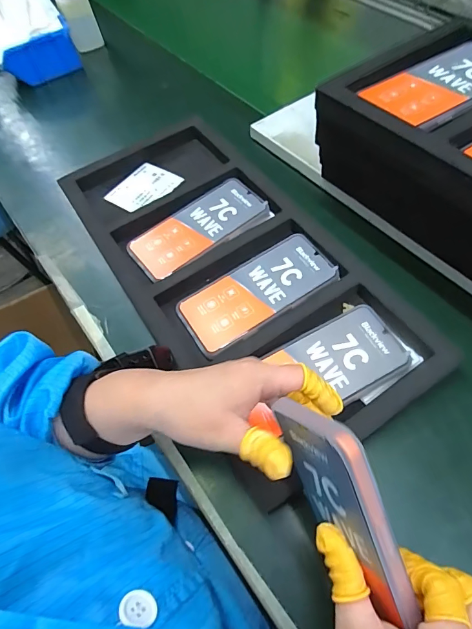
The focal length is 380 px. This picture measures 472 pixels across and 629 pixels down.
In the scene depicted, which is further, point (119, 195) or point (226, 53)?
point (226, 53)

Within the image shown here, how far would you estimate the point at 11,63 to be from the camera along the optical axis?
694 millimetres

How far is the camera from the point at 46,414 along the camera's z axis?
10.74 inches

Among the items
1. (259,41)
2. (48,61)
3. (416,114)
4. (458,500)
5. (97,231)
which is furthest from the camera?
(259,41)

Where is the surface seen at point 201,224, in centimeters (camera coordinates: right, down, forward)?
(-3.9, -10.7, 46.7)

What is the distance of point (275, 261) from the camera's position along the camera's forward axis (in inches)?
16.43

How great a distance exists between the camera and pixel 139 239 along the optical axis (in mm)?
470

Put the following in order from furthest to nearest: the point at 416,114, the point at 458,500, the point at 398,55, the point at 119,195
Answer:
1. the point at 119,195
2. the point at 398,55
3. the point at 416,114
4. the point at 458,500

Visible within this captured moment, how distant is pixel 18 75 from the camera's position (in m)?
0.713

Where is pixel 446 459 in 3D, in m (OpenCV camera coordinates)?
(0.182, 0.125, 0.305)

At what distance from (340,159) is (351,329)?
0.192 metres

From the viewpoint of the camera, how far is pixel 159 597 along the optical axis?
20.8 centimetres

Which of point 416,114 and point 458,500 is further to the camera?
point 416,114

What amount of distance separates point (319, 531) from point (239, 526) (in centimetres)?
12.1

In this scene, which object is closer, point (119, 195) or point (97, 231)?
point (97, 231)

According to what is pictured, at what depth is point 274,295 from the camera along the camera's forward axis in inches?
15.56

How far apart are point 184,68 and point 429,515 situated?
0.760m

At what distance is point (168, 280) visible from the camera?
0.419 m

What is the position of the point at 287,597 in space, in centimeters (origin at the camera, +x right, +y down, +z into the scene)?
(4.1, 21.9, 28.0)

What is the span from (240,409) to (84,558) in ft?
0.378

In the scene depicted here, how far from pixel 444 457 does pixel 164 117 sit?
2.224 ft

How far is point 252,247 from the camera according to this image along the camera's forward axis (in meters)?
0.431

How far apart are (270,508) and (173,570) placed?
0.105 m
